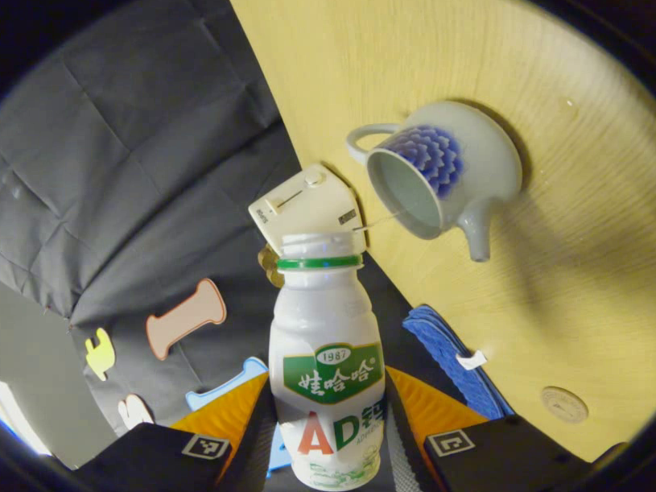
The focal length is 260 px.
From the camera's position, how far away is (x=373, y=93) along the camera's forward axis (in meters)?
0.189

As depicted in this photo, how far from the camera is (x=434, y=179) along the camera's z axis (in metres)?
0.113

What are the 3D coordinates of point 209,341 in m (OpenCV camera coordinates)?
(-0.328, 0.296, 0.612)

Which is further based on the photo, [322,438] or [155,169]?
[155,169]

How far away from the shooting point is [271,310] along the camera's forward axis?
0.625 meters

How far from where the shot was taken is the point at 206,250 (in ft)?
2.383

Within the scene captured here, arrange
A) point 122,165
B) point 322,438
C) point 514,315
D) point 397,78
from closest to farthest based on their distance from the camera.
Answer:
1. point 322,438
2. point 397,78
3. point 514,315
4. point 122,165

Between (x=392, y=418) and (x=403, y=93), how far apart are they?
236 millimetres

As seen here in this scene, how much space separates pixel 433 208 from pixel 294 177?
0.358m

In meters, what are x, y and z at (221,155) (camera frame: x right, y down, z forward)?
(-0.303, -0.302, 0.657)

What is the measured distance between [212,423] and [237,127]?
0.707m

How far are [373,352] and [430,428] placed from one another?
0.051 m

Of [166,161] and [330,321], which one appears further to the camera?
[166,161]

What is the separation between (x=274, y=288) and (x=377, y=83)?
0.580 m

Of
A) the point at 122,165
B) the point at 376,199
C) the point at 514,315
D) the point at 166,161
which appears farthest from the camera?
the point at 166,161

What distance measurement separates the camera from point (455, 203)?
0.385 ft

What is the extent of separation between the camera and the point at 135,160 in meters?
0.460

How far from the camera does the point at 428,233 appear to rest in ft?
0.471

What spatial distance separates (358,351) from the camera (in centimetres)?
10.7

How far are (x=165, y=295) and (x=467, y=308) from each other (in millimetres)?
813

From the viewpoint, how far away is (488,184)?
11.5cm

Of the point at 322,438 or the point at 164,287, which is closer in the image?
the point at 322,438

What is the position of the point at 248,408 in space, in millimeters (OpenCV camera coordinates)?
(-37, 84, 92)
